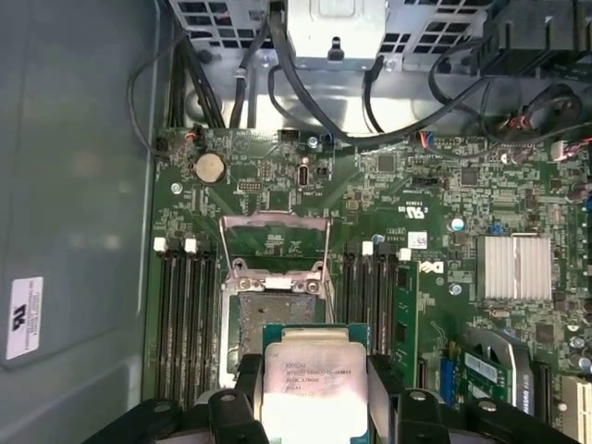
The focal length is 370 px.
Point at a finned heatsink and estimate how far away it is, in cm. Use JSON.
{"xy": [513, 268], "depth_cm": 23.8}
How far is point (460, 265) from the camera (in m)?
0.250
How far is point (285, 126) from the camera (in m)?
0.273
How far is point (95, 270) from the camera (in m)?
0.192
